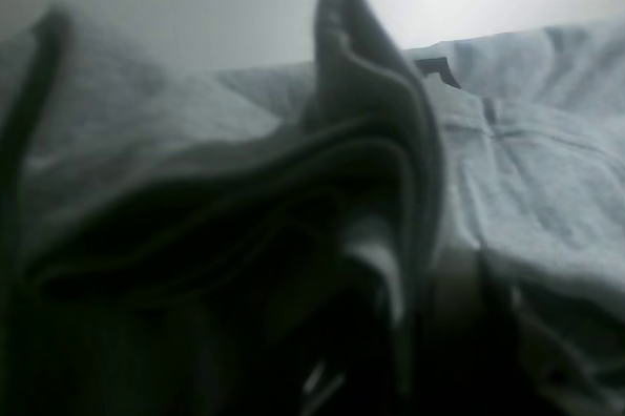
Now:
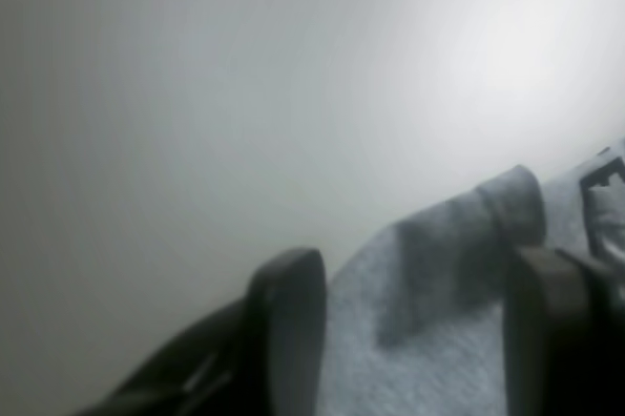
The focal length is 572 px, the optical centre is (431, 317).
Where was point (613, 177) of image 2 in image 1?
[434, 73]
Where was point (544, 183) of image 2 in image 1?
hidden
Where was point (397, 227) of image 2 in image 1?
moved
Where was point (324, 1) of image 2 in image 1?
out of view
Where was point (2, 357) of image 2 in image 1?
out of view
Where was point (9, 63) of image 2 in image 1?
out of view
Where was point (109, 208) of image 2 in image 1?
out of view
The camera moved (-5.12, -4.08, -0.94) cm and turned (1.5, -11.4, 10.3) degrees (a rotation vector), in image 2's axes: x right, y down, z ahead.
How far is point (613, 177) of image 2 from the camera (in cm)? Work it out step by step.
Same point in image 1: (434, 73)
Lens distortion: small
Corrected for the turn = (434, 73) rotated by (-1.5, 11.4, -10.3) degrees = (505, 81)
Shift in x = 505 - 613 = -108 px
Pixels from centre = 505 - 431 = 74 px
Depth = (focal length * move right - pixels from centre * move ahead) / shift = (572 * (-5.12) - 74 * (-0.94)) / (-108) = (-2928.64 - (-69.56)) / (-108) = -2859.08 / (-108) = 26.5 cm
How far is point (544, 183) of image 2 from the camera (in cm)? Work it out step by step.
Same point in image 1: hidden, so can't triangulate
Depth ≈ 25.5 cm
